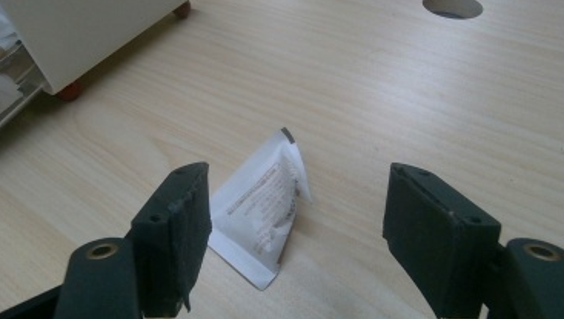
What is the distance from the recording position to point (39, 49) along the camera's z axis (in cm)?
17.7

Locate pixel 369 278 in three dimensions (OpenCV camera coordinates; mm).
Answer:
(38, 52, 146)

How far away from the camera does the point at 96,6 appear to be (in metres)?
0.199

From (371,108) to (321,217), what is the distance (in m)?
0.088

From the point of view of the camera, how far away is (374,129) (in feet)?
0.669

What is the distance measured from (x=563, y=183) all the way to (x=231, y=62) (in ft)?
0.701

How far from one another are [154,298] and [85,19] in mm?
193

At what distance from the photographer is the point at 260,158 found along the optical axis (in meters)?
0.171

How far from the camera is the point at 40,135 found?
19.8cm

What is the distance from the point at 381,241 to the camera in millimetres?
157

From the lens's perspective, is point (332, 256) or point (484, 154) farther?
point (484, 154)

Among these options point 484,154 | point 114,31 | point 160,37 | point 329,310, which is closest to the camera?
point 329,310

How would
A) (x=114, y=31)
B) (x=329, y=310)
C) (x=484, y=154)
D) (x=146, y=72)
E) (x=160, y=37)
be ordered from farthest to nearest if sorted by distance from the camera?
(x=160, y=37), (x=146, y=72), (x=114, y=31), (x=484, y=154), (x=329, y=310)

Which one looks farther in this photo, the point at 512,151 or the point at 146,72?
the point at 146,72

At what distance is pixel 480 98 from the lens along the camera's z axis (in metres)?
0.222

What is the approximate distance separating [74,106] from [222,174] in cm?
12.0

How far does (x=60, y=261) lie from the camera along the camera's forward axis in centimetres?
14.8

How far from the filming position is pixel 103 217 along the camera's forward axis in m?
0.163

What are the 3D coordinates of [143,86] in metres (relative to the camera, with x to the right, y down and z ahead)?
(-0.097, -0.051, 0.229)

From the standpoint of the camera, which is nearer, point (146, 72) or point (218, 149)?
point (218, 149)

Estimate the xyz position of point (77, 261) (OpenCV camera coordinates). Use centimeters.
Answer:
(-3.8, 1.9, 6.0)

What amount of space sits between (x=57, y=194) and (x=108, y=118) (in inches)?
2.30

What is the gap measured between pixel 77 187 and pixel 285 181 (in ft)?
0.370
